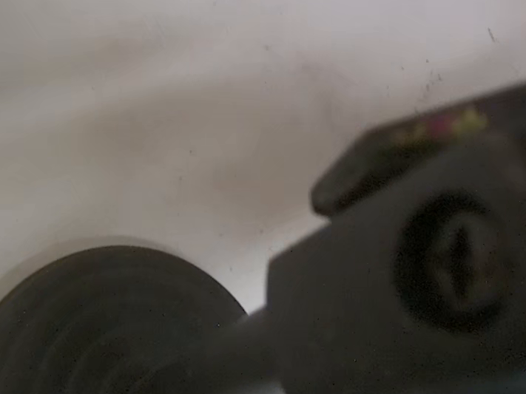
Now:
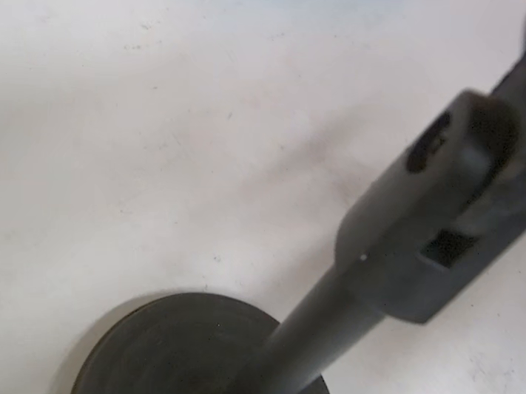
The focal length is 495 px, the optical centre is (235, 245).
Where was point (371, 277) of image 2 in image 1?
moved
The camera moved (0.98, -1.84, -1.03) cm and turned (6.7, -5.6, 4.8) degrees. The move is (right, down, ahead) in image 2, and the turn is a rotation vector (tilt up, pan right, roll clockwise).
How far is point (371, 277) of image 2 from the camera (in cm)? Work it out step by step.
Same point in image 1: it moved, so can't triangulate
Depth ≈ 8.9 cm
